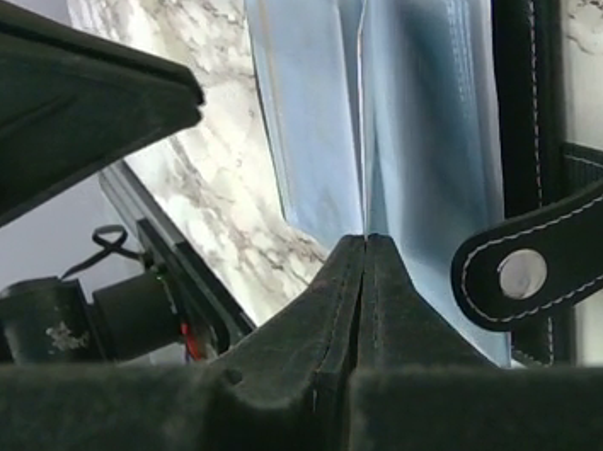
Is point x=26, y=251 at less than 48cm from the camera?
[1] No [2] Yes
[1]
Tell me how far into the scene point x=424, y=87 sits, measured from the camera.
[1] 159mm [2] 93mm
[1]
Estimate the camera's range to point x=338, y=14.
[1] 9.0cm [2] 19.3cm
[2]
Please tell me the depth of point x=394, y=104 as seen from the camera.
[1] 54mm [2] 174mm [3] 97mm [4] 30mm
[2]
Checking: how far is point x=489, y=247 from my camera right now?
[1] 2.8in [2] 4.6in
[2]
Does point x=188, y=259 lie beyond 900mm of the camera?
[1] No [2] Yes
[1]
